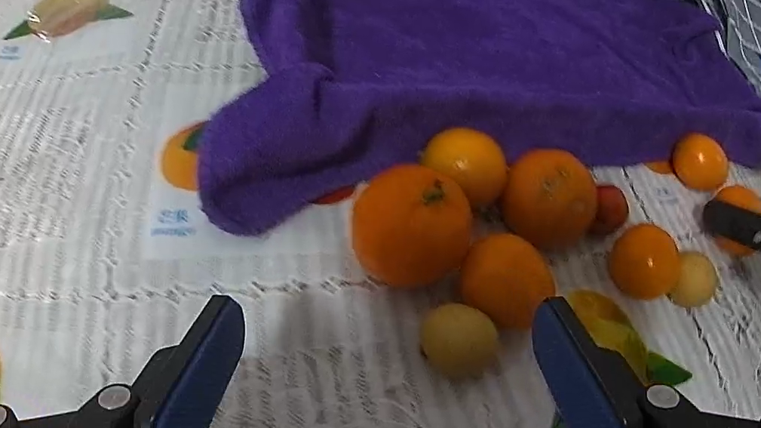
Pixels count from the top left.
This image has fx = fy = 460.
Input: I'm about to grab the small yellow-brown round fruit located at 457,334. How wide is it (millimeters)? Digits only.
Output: 25
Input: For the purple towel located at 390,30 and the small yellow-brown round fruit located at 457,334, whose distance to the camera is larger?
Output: purple towel
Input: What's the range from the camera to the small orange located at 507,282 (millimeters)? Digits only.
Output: 147
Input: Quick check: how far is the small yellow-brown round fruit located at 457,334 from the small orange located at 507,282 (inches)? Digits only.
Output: 1.0
